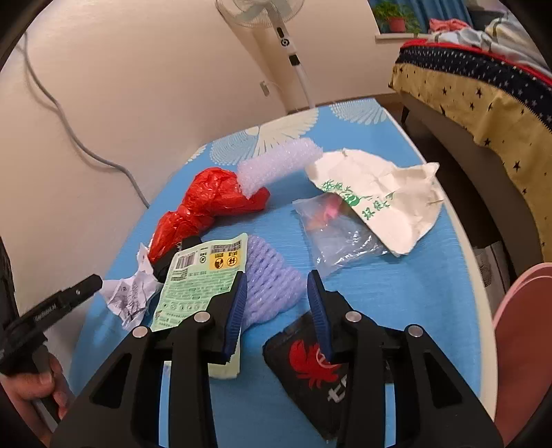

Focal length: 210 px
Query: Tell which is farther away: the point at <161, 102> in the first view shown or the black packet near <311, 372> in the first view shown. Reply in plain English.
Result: The point at <161, 102> in the first view shown, I'd say.
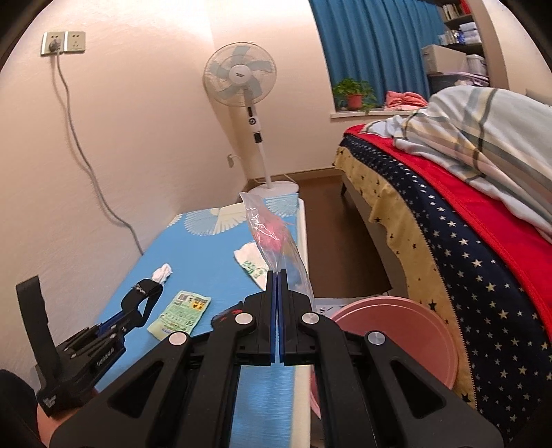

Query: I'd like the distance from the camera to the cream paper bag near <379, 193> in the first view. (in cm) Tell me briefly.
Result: 17.0 centimetres from the camera.
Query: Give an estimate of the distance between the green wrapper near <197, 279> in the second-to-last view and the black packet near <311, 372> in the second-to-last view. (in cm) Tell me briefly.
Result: Roughly 12.4 centimetres.
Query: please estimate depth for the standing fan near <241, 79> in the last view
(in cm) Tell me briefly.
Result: Depth: 99.4 centimetres.
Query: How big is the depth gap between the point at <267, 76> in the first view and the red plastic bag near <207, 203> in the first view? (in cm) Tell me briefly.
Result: Close to 85.6 centimetres.
